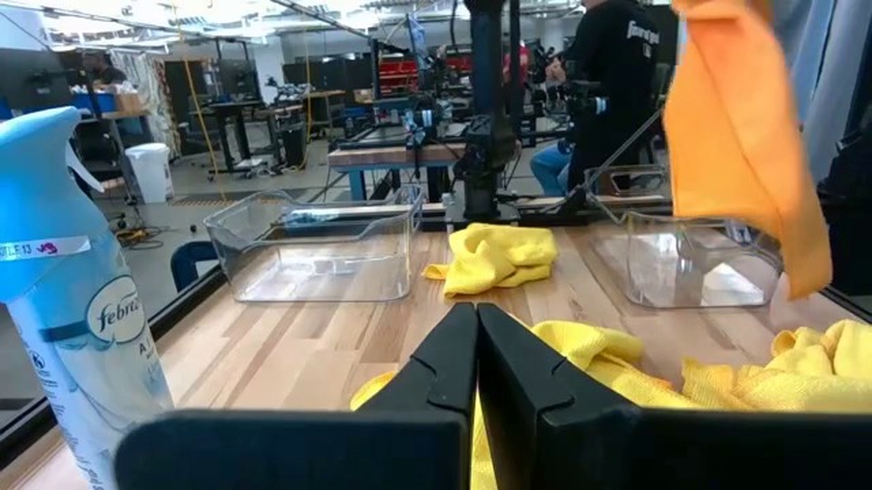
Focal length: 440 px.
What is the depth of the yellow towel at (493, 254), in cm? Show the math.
Actual span: about 17.1 cm
Edge pixels: (427, 267), (554, 244)
Span in the image = sqrt((554 - 427)^2 + (267 - 244)^2) = 129 px
Distance = focal length * actual span / span in the image = 440 * 17.1 / 129 = 58.3 cm
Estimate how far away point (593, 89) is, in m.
1.625
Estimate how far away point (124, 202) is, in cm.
411.2
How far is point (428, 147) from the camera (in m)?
1.840
